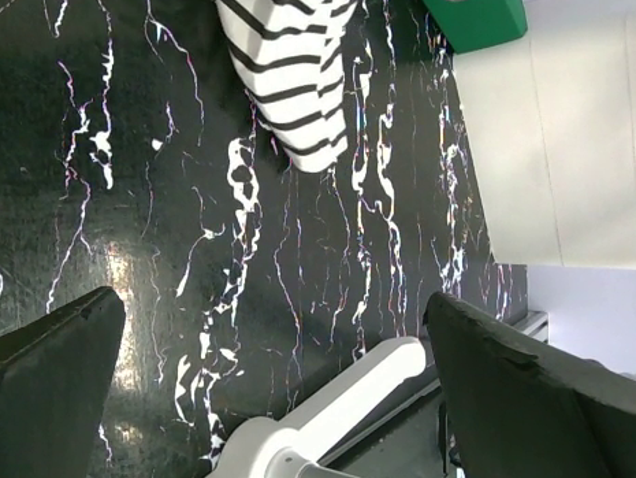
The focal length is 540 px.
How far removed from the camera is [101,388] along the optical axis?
0.125m

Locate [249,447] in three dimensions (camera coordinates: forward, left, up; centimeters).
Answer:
(29.9, 3.9, -11.7)

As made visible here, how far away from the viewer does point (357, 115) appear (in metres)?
0.414

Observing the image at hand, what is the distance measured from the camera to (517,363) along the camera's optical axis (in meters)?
0.097

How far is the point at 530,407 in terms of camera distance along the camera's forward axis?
0.302ft

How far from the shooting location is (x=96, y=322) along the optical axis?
12.0 centimetres

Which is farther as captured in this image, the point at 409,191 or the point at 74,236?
the point at 409,191

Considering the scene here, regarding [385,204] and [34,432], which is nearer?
[34,432]

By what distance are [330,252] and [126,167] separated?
0.579 feet

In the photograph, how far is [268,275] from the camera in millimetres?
334

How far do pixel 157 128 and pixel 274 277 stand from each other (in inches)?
4.78

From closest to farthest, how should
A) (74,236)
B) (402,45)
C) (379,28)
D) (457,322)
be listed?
(457,322) → (74,236) → (379,28) → (402,45)

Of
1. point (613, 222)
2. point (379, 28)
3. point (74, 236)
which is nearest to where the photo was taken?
point (74, 236)

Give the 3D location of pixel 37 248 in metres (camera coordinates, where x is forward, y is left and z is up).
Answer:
(0.216, 0.118, -0.004)

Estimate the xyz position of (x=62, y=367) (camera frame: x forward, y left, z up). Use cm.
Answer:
(10.1, 5.0, -2.5)

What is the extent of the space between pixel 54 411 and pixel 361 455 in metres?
0.366

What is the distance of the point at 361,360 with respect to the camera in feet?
1.365

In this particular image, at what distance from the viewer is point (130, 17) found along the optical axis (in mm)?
249

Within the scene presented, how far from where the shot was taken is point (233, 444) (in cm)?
30.4

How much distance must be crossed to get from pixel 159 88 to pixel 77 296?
0.110 meters

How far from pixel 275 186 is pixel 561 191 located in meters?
0.365

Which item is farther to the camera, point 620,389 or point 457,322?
point 457,322
